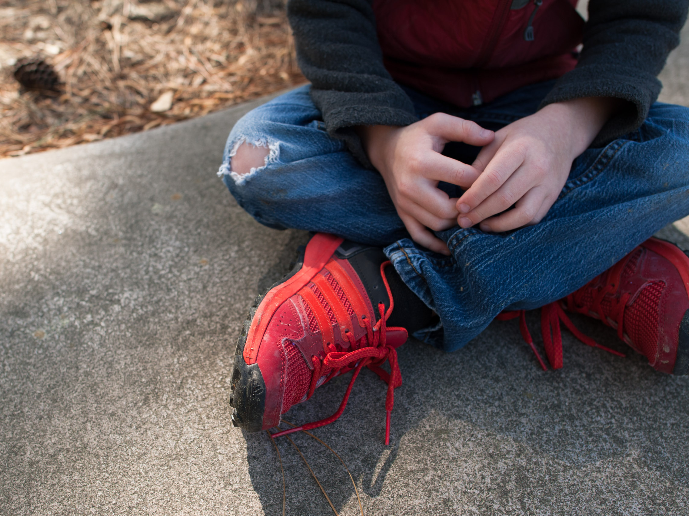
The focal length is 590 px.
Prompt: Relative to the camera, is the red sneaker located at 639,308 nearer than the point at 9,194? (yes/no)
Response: Yes

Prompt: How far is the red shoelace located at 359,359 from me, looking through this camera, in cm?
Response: Approximately 44.3 centimeters.

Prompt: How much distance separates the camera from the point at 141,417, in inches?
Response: Somewhere near 17.3 inches.

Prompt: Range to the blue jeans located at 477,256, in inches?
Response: Looks like 16.9 inches.

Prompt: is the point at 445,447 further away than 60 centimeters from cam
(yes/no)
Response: No

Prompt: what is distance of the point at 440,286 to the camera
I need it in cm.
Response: About 44.3 centimeters from the camera.

